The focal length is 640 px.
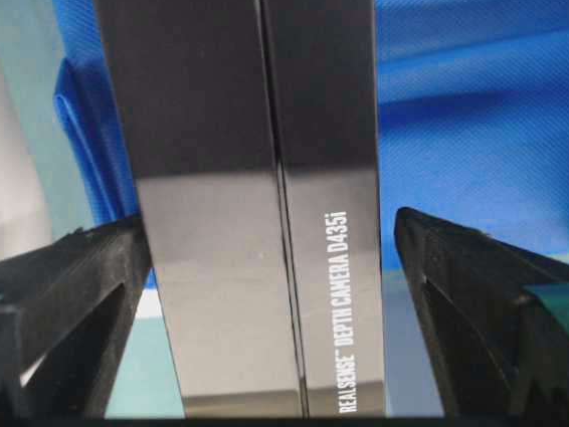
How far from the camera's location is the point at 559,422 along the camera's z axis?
8.7 centimetres

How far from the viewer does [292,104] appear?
12.9 centimetres

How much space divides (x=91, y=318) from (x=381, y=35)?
134mm

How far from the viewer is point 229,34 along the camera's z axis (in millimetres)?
121

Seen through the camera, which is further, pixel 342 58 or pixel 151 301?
pixel 151 301

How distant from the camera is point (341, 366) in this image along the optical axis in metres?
0.164

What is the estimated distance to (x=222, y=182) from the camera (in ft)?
0.446

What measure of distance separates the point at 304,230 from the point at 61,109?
9.7cm

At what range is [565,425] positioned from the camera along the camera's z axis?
0.087 m

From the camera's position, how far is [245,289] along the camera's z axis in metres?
0.150

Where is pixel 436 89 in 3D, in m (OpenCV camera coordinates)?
(0.053, -0.043, 0.225)

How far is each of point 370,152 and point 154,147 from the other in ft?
0.148

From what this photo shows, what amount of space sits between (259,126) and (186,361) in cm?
6.5

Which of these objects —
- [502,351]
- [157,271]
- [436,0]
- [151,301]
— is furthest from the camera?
[151,301]

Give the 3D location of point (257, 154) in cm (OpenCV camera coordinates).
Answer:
(-0.6, -1.2, 13.3)

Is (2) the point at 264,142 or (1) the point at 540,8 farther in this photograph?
(1) the point at 540,8

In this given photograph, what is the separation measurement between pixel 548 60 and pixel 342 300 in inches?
4.93

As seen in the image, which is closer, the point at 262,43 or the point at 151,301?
the point at 262,43

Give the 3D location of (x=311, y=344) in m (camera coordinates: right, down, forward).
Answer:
(0.007, 0.032, 0.160)

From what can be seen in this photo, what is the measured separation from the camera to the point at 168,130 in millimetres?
129

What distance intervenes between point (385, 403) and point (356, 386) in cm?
1.3

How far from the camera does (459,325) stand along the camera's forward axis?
0.137 metres

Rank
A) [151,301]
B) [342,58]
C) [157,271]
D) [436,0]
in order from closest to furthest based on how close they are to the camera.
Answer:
1. [342,58]
2. [157,271]
3. [436,0]
4. [151,301]
